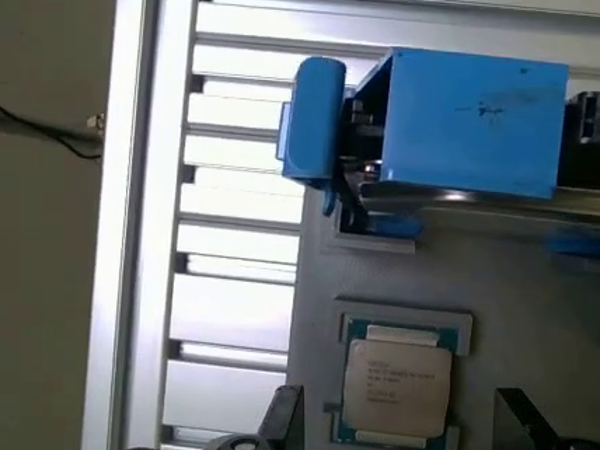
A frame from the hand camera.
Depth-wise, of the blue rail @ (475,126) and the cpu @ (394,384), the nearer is the blue rail.
